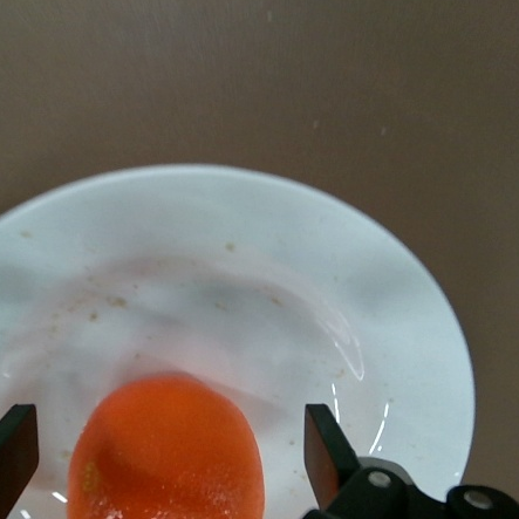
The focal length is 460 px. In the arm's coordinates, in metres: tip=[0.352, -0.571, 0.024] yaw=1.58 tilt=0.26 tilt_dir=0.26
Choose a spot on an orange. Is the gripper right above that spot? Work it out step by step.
Orange: at (166, 449)
Where the gripper would land: (172, 414)
Gap right in the picture ≈ -0.001 m
Gap up in the picture ≈ 0.002 m
Picture right, in the arm's axes = (cos(yaw), sin(yaw)) = (cos(1.58), sin(1.58)) = (-0.009, 1.000)
Picture up, in the arm's axes = (-sin(yaw), cos(yaw)) = (-1.000, -0.009)
Move = gap right × picture right + gap up × picture up = -0.001 × (-0.009, 1.000) + 0.002 × (-1.000, -0.009) = (-0.002, -0.001) m
Goal = tip + move = (0.352, -0.571) + (-0.002, -0.001) = (0.350, -0.572) m
Length of the move = √((-0.002)² + (-0.001)²) = 0.002 m
Lined up (within 0.02 m)? 0.002 < 0.02, so yes
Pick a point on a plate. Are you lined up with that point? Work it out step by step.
Plate: at (241, 279)
Where the gripper would land: (172, 414)
Gap right in the picture ≈ 0.029 m
Gap up in the picture ≈ 0.042 m
Picture right, in the arm's axes = (cos(yaw), sin(yaw)) = (cos(1.58), sin(1.58)) = (-0.009, 1.000)
Picture up, in the arm's axes = (-sin(yaw), cos(yaw)) = (-1.000, -0.009)
Move = gap right × picture right + gap up × picture up = 0.029 × (-0.009, 1.000) + 0.042 × (-1.000, -0.009) = (-0.042, 0.029) m
Goal = tip + move = (0.352, -0.571) + (-0.042, 0.029) = (0.310, -0.542) m
Length of the move = √((-0.042)² + 0.029²) = 0.051 m
Lined up (within 0.02 m)? 0.051 ≥ 0.02, so no
